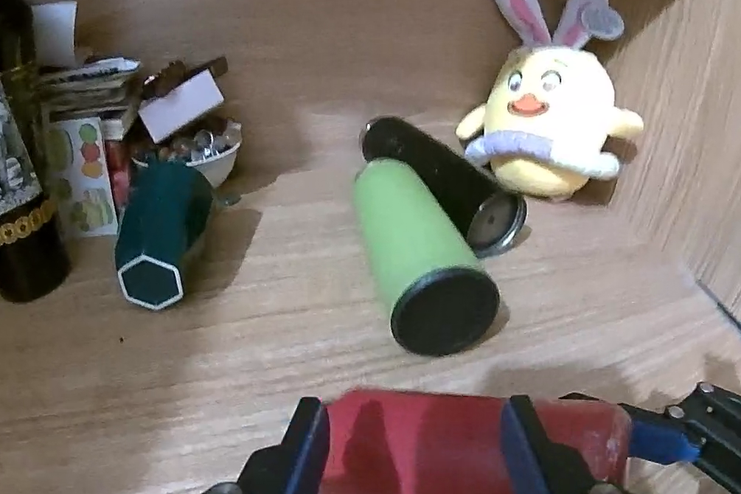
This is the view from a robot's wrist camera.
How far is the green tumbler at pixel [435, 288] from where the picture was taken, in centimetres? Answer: 24.7 centimetres from the camera.
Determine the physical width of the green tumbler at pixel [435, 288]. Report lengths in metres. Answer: About 0.061 metres, judging by the image.
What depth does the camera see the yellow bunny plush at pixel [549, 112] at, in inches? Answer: Approximately 17.1 inches.
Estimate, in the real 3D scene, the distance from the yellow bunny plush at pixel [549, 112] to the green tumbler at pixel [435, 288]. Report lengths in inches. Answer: roughly 11.7 inches
